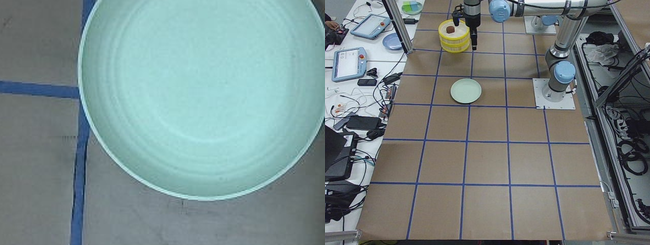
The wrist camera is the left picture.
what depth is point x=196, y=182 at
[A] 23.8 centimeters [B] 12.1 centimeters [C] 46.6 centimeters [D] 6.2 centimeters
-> C
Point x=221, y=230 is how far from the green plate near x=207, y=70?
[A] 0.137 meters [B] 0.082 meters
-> A
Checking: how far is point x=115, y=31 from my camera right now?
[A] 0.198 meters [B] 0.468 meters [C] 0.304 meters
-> B
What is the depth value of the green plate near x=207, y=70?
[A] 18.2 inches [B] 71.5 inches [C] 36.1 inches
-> A
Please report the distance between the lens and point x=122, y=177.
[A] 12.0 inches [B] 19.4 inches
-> B
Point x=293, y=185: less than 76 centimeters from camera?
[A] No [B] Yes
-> B
